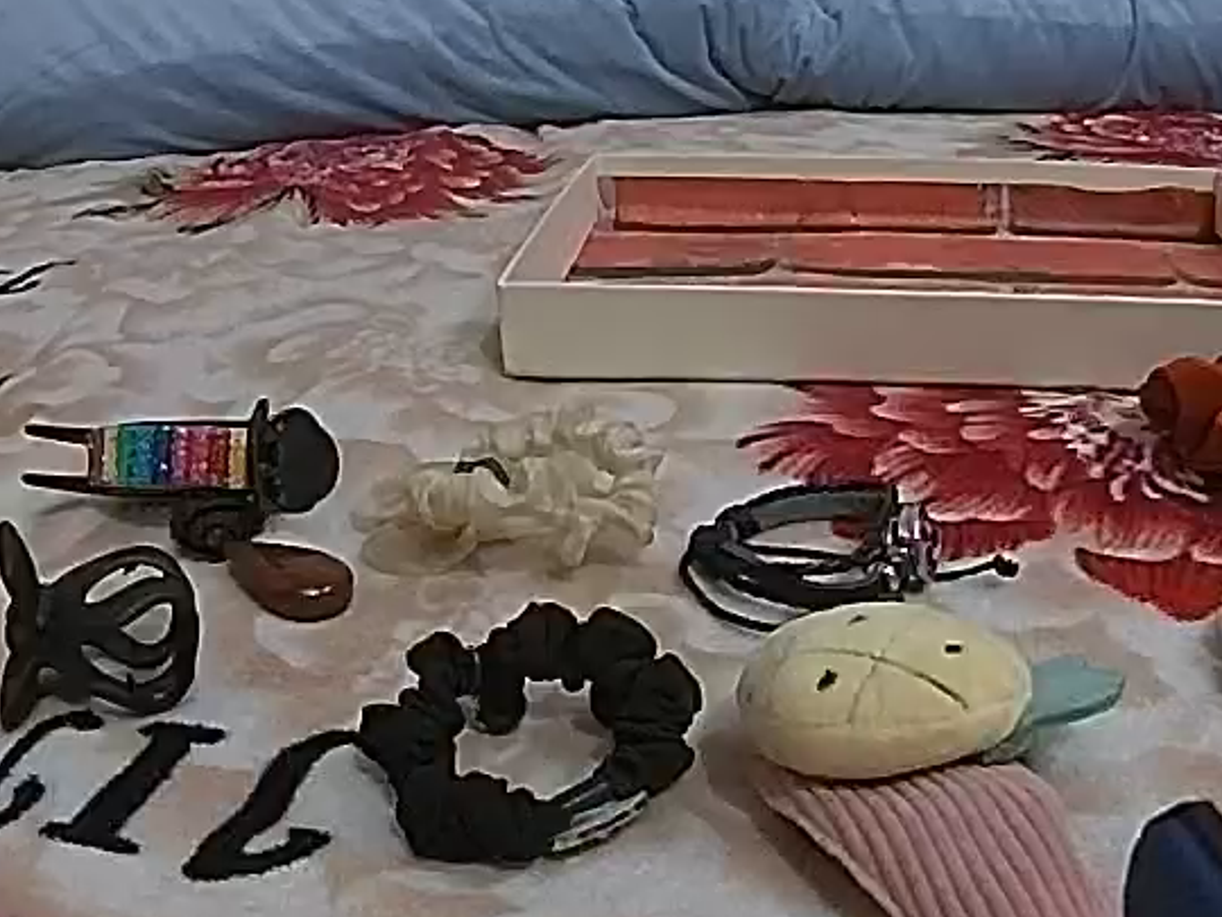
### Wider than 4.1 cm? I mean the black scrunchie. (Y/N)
Y

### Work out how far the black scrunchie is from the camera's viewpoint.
approx. 28.1 cm

